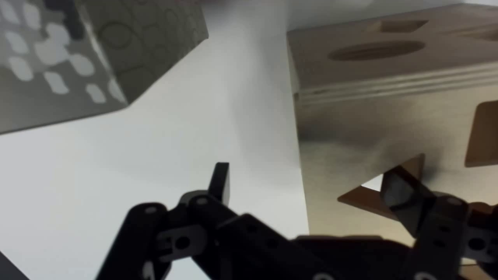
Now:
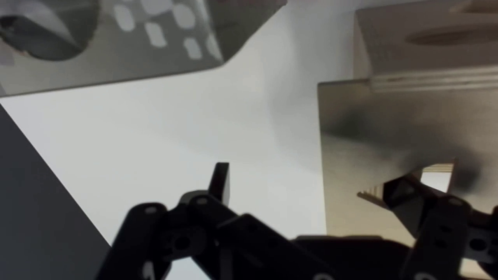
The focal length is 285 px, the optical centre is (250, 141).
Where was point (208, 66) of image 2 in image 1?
[113, 108]
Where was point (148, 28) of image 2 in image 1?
[48, 77]
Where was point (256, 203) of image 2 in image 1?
hidden
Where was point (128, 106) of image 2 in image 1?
[62, 144]
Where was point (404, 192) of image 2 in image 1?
on the gripper
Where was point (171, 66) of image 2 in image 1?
[77, 111]
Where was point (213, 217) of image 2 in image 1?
on the gripper
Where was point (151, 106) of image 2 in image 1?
[87, 142]
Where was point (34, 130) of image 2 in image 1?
out of view
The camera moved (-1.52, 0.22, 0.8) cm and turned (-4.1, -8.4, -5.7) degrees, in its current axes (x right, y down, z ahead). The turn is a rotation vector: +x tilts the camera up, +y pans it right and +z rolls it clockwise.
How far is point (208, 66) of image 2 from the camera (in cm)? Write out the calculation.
In image 1: (113, 108)
Lens distortion: small
Without the rotation = (113, 108) rotated by (4.1, 8.4, 5.7) degrees = (165, 79)
Disparity in x = 165 - 208 = -43 px
Pixels from centre = 165 - 250 = -85 px
Depth = (focal length · move right - pixels from centre · move ahead) / disparity = (285 · (-1.52) - (-85) · 0.8) / (-43) = (-433.2 - (-68)) / (-43) = -365.2 / (-43) = 8.5 cm
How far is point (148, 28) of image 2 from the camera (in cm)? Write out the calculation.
In image 1: (48, 77)
Lens distortion: small
Without the rotation = (48, 77) rotated by (4.1, 8.4, 5.7) degrees = (110, 45)
Disparity in x = 110 - 148 = -38 px
Pixels from centre = 110 - 250 = -140 px
Depth = (focal length · move right - pixels from centre · move ahead) / disparity = (285 · (-1.52) - (-140) · 0.8) / (-38) = (-433.2 - (-112)) / (-38) = -321.2 / (-38) = 8.5 cm
